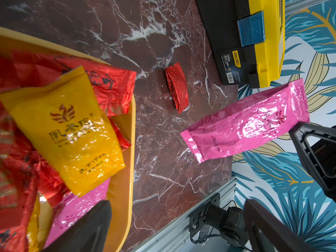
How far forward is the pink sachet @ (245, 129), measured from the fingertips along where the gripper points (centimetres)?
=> 7.8 cm
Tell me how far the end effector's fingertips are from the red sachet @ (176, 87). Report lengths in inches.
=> 10.1 in
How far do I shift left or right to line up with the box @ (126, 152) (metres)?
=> Left 0.070 m
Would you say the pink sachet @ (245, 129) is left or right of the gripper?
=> Right
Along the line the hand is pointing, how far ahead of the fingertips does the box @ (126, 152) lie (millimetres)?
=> 99 mm
